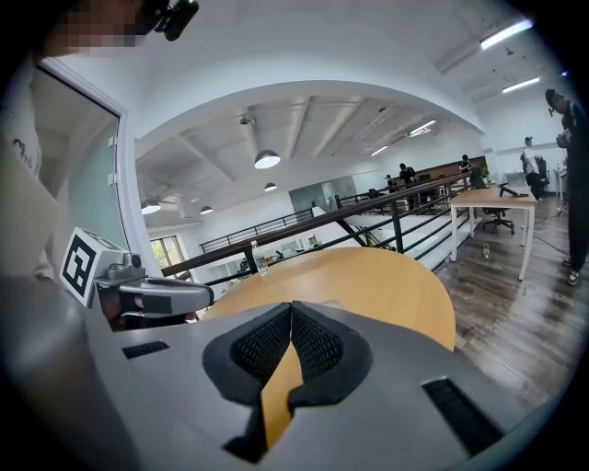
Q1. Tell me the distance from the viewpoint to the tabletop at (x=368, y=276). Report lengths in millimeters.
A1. 515 millimeters

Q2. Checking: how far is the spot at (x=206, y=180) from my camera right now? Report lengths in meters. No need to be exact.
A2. 4.80 meters

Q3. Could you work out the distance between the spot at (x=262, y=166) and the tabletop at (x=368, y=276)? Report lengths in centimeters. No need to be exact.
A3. 274 centimeters

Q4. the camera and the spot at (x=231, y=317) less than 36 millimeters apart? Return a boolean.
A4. False

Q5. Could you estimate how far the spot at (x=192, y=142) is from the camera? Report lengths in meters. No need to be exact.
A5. 2.49 meters

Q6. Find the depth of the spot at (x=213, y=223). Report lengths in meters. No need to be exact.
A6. 6.05 meters

